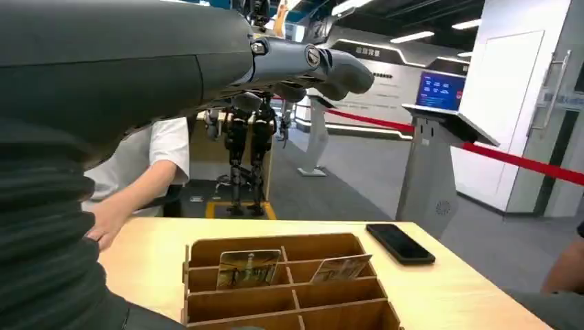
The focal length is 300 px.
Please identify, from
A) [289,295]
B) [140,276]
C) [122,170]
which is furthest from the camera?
[122,170]

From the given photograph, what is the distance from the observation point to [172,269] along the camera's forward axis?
46.2cm

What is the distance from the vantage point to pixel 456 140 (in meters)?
1.626

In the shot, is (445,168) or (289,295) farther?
(445,168)

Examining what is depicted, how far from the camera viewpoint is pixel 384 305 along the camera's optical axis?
1.015 ft

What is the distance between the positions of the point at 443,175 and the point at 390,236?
48.06 inches

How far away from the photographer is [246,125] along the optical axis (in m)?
2.079

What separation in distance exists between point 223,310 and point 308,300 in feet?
0.284

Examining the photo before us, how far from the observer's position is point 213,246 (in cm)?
30.5

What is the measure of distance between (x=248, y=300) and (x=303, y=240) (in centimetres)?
9.3

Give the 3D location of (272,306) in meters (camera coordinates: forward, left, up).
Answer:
(0.291, 0.024, -0.138)

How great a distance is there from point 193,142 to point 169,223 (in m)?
2.223

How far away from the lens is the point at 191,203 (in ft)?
7.696

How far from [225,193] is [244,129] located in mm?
790

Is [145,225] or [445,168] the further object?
[445,168]

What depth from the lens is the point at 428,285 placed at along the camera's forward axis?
51.3 centimetres

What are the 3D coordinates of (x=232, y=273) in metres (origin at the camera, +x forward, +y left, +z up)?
(0.273, 0.059, -0.099)

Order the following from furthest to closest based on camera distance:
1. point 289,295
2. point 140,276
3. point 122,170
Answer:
point 122,170
point 140,276
point 289,295

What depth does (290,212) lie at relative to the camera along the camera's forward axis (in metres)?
2.475

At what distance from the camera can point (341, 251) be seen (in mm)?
365

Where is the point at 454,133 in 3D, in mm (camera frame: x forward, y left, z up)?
(1605, -864, 185)

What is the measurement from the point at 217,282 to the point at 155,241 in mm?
314

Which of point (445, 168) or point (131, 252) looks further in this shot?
point (445, 168)
